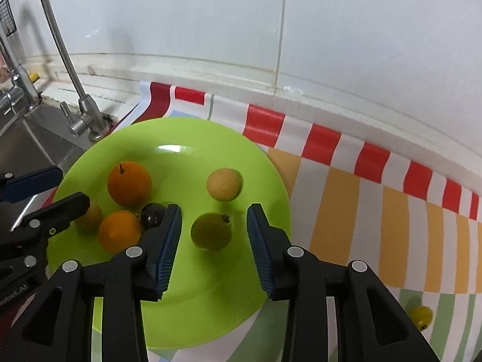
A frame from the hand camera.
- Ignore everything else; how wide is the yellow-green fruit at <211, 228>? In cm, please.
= 2.9
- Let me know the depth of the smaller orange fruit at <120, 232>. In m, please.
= 0.146
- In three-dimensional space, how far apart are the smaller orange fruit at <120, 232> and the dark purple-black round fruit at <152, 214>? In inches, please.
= 1.1
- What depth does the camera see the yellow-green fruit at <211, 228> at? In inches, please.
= 5.8
